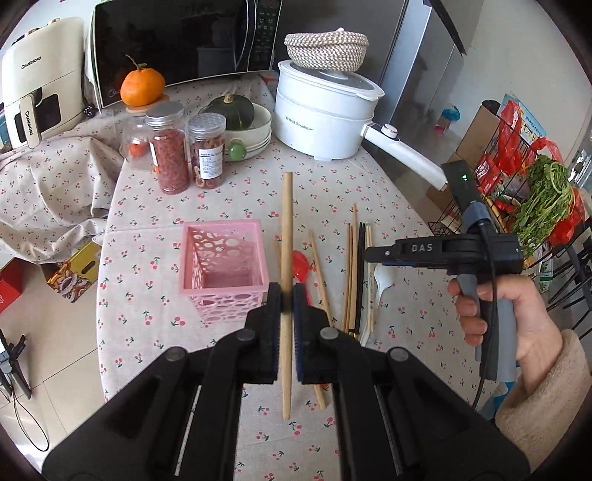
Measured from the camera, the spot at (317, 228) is 36.0 centimetres away.
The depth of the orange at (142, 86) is 26.0 centimetres.
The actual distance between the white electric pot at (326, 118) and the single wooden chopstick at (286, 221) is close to 32.4 centimetres.
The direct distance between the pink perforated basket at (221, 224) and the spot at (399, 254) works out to 16.7 centimetres.
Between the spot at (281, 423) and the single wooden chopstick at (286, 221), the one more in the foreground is the single wooden chopstick at (286, 221).
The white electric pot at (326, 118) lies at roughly 38.6 centimetres from the camera.
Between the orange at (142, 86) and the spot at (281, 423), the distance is 50.6 centimetres.
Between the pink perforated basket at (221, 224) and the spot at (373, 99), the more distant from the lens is the spot at (373, 99).
